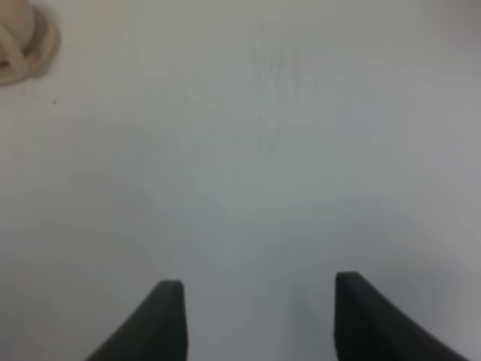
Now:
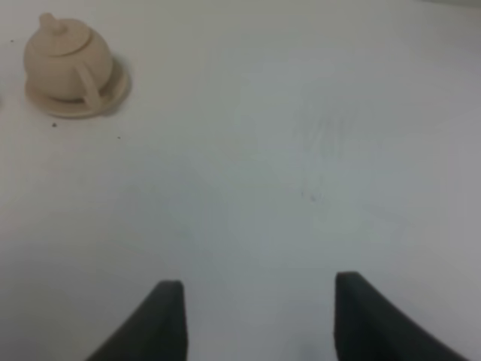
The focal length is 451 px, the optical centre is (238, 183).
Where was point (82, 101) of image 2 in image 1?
[6, 65]
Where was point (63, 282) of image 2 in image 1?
[14, 268]
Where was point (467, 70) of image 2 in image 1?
out of view
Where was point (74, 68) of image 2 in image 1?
out of view
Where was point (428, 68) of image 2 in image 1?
out of view
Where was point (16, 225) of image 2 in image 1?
out of view
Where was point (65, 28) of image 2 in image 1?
out of view
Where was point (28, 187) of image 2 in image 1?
out of view
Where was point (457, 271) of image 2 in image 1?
[422, 206]
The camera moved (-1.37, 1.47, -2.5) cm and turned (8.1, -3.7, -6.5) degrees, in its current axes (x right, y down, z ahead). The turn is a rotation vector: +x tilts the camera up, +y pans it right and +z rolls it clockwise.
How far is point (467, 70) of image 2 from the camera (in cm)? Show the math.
Match in image 1: out of view, so can't triangulate
Estimated depth: about 54.7 cm
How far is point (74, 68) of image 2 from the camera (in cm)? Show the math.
Match in image 1: out of view, so can't triangulate
Estimated depth: about 43.3 cm
